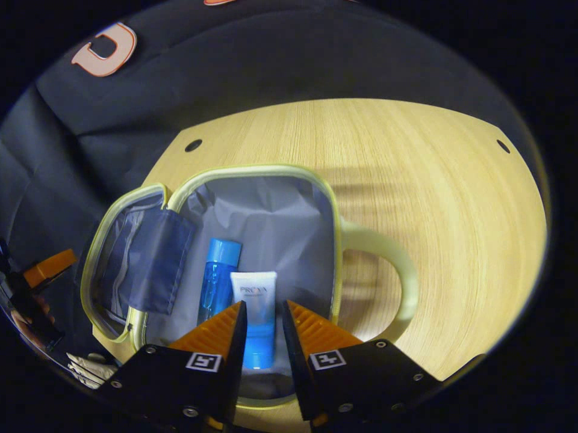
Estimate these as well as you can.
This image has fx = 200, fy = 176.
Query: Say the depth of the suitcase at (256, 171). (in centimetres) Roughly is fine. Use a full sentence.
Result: The suitcase at (256, 171) sits 20 cm from the camera.
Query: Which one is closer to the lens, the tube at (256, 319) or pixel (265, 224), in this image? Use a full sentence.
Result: Between the tube at (256, 319) and pixel (265, 224), the lens is nearest to the tube at (256, 319).
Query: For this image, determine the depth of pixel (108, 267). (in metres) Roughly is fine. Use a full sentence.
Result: From the lens, pixel (108, 267) is about 0.23 m away.
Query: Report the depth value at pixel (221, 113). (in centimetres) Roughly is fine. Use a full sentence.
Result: Pixel (221, 113) lies at roughly 41 cm from the camera.
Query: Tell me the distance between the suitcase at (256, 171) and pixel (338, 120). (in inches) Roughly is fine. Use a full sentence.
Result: The vector from the suitcase at (256, 171) to pixel (338, 120) has a length of 9 in.
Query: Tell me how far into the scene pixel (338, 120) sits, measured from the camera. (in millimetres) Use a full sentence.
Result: In camera coordinates, pixel (338, 120) has a depth of 324 mm.
